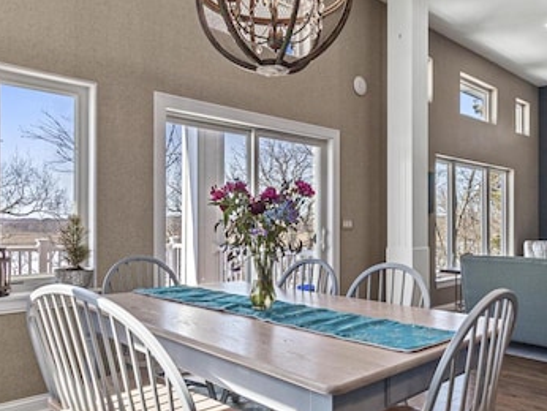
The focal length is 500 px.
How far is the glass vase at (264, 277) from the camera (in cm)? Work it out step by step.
Opposite edges: (263, 251), (262, 310)
Physical size ≈ 24.7 cm
Size in pixels = √((263 − 262)² + (310 − 251)²) = 59 px
Depth = focal length × physical size / size in pixels = 500 × 24.7 / 59 = 209.3 cm
